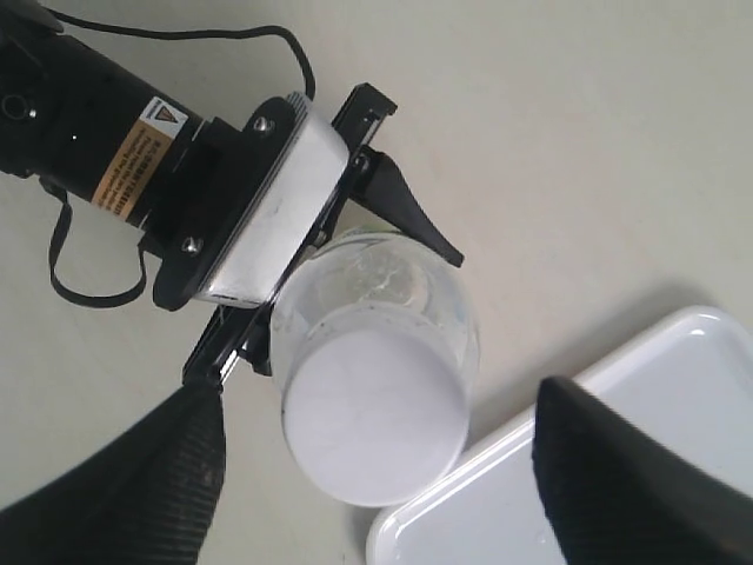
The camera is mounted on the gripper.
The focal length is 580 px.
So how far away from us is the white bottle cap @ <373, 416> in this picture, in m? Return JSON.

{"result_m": 0.114}

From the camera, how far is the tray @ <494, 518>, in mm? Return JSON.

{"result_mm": 334}

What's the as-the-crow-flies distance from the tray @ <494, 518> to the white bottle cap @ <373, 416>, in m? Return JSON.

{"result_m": 0.258}

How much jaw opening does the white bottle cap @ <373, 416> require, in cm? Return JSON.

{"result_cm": 3.5}

